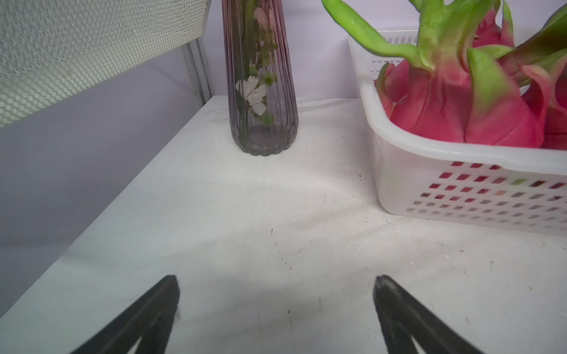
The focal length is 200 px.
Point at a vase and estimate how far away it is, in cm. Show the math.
Position in the image: (262, 105)
Edge pixels: (227, 79), (291, 74)
Size in the image = √((291 − 227)² + (79 − 74)²) = 64 px
True size ≈ 8.0 cm
Distance = focal length × true size / size in the image = 200 × 8.0 / 64 = 25.0 cm
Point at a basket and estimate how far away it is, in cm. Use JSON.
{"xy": [467, 183], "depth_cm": 14.2}
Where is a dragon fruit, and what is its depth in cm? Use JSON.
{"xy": [449, 93], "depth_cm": 14.5}
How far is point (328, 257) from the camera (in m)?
0.178
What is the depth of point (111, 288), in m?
0.172
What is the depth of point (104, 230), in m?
0.216
